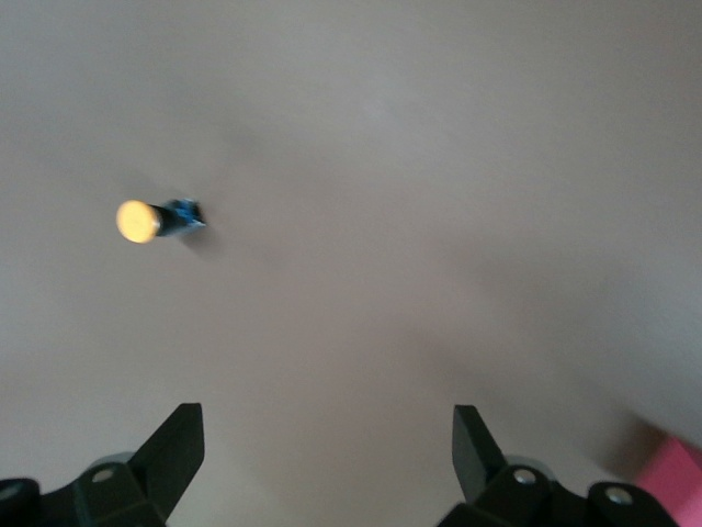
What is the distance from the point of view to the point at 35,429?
587mm

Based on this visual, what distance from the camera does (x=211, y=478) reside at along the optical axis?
0.512 metres

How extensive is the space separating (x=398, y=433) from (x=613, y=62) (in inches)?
14.89

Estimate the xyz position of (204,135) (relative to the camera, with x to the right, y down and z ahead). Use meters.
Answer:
(-0.155, -0.137, 0.437)

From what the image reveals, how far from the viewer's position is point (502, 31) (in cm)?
34.6

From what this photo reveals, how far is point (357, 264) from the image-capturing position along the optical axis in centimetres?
41.4

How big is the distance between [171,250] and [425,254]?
0.280 m

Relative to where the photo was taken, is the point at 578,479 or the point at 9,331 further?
the point at 9,331

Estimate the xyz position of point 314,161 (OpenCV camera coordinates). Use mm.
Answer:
(-39, -102, 409)

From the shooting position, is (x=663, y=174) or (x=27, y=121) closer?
(x=663, y=174)

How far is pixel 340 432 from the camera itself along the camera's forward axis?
1.477 ft

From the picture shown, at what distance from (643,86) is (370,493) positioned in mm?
452

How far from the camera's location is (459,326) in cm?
39.6

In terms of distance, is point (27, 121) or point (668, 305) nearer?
point (668, 305)

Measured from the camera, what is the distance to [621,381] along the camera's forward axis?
0.364m

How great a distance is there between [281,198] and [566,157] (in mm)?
260

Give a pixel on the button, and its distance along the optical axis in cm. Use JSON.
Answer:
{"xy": [148, 220], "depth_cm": 38.2}

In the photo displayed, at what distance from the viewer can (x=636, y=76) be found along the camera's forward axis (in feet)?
1.068
